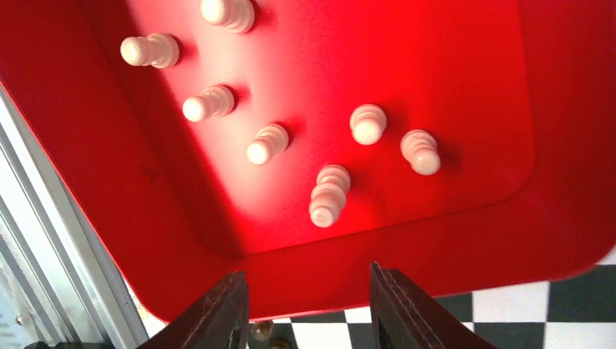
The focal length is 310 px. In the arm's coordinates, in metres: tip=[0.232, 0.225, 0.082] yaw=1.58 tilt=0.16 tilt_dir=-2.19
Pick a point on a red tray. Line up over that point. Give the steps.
Red tray: at (486, 73)
Where the gripper would land: (327, 235)
Error right in the image ≈ 0.064 m
Error up in the image ≈ 0.060 m
Image right, in the arm's axes = (cos(yaw), sin(yaw)) = (cos(1.58), sin(1.58)) = (-0.009, 1.000)
Image up, in the arm's axes = (-sin(yaw), cos(yaw)) = (-1.000, -0.009)
Move = error right · image right + error up · image up = 0.064 · (-0.009, 1.000) + 0.060 · (-1.000, -0.009) = (-0.061, 0.063) m
Target = tip + move = (0.232, 0.225) + (-0.061, 0.063) = (0.171, 0.288) m
Distance to move = √((-0.061)² + 0.063²) = 0.088 m
Lined up before moving (within 0.02 m)? 0.088 ≥ 0.02, so no
